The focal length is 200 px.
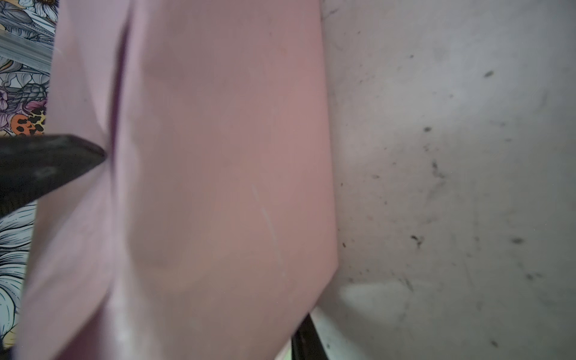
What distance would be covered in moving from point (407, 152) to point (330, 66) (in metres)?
0.054

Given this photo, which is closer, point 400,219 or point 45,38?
point 400,219

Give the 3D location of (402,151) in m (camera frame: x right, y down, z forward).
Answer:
(0.049, -0.015, 0.082)

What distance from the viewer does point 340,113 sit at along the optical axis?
3.79 inches

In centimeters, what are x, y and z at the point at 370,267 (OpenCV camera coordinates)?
(3.8, 3.1, 8.8)

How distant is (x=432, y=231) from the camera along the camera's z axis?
0.249ft

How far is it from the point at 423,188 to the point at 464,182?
1.2cm

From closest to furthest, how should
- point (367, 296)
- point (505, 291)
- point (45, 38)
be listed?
1. point (505, 291)
2. point (367, 296)
3. point (45, 38)

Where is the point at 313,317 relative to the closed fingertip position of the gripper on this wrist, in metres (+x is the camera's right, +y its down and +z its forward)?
(0.017, 0.009, 0.007)

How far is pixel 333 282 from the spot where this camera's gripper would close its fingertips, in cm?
2.7

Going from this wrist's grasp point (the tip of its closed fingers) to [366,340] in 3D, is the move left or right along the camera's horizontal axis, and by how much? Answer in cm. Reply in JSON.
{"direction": "right", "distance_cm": 3.7}

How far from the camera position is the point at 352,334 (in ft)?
0.297

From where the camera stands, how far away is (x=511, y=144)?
0.065m

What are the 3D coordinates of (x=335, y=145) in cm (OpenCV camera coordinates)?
(2.5, -2.0, 9.7)

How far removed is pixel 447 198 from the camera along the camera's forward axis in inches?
2.90

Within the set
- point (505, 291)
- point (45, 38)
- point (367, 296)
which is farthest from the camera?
point (45, 38)

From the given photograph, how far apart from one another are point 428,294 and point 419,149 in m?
0.051

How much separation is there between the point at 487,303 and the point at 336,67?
0.346ft

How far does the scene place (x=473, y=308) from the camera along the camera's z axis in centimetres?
6.9

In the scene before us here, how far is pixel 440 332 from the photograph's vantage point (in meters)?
0.073

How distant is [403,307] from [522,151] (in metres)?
0.064

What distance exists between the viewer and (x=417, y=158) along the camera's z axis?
3.12 inches

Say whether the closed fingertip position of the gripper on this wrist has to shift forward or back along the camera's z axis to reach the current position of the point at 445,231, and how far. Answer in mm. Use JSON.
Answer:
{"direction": "back", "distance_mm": 21}

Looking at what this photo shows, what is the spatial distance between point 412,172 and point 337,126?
0.038 meters

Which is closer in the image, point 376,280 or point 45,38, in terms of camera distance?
point 376,280

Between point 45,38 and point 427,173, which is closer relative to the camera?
point 427,173

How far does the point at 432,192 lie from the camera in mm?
76
